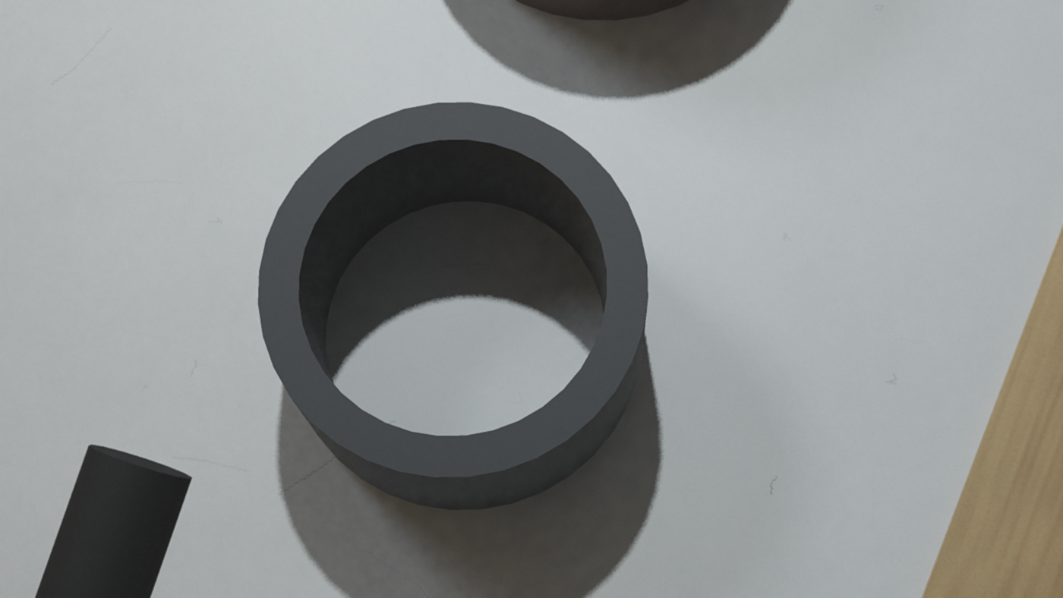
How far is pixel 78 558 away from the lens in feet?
1.19

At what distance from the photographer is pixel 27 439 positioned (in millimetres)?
493

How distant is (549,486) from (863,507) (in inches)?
3.25

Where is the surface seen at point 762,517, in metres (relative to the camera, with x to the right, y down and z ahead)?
(0.061, 0.057, 0.481)

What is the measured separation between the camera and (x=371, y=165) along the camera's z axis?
46.2 centimetres

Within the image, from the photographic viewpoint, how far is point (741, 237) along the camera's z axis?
1.647ft

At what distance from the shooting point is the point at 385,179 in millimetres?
475

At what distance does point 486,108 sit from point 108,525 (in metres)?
0.15

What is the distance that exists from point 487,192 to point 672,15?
76 mm

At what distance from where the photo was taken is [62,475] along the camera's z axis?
0.49 meters

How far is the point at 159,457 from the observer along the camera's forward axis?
490 millimetres

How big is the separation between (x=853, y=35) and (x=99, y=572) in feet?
0.88

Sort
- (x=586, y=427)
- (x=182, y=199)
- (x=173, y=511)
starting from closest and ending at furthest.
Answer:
(x=173, y=511), (x=586, y=427), (x=182, y=199)

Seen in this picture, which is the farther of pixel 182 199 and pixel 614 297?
pixel 182 199

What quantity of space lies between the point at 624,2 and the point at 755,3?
0.128ft

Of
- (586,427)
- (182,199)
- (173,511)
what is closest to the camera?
(173,511)

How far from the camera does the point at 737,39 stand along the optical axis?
51.8 cm

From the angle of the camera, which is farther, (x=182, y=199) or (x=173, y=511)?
(x=182, y=199)

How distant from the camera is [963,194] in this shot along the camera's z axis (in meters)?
0.50

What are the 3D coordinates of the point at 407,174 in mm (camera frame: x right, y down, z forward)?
(-32, -32, 479)

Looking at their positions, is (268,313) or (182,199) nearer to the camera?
(268,313)

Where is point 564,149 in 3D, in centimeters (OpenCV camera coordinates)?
(0.8, -3.8, 46.0)

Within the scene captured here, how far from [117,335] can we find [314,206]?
8.0cm
